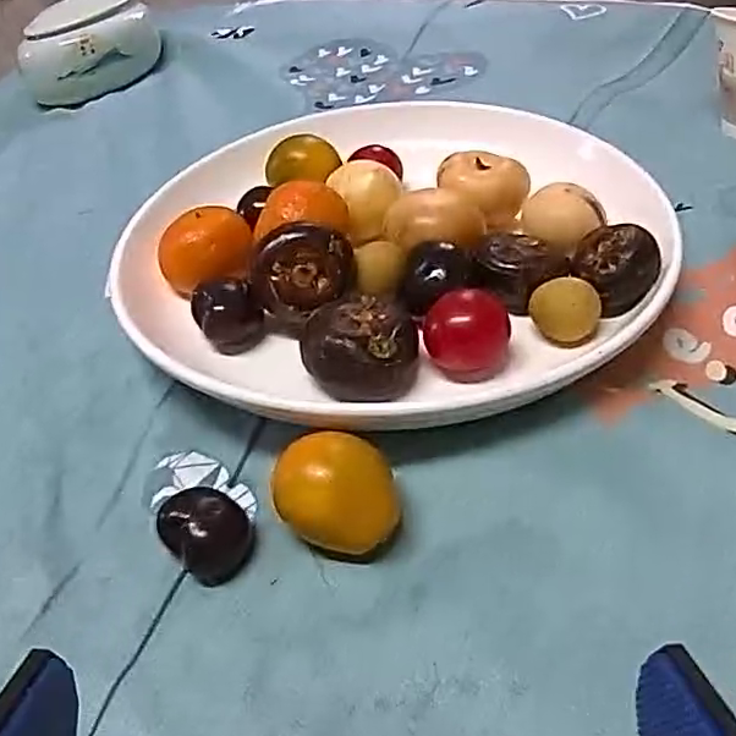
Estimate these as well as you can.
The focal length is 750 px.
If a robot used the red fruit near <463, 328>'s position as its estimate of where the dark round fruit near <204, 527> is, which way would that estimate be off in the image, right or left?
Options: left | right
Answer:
right
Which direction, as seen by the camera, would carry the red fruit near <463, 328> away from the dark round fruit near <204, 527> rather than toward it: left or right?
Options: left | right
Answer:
right
